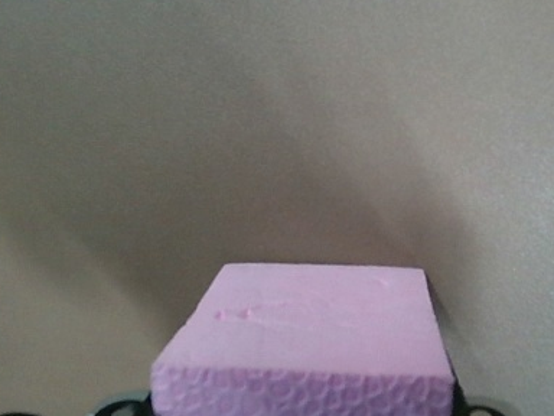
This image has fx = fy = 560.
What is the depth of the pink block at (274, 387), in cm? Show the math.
Real size ≈ 6.0 cm
Endpoints: (152, 387), (452, 387)
Size in the image = 452 - 152 = 300 px
Depth = focal length · real size / size in the image = 560 · 6.0 / 300 = 11.2 cm
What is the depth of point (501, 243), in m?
0.16
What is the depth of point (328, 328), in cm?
12.7
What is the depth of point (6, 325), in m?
0.19
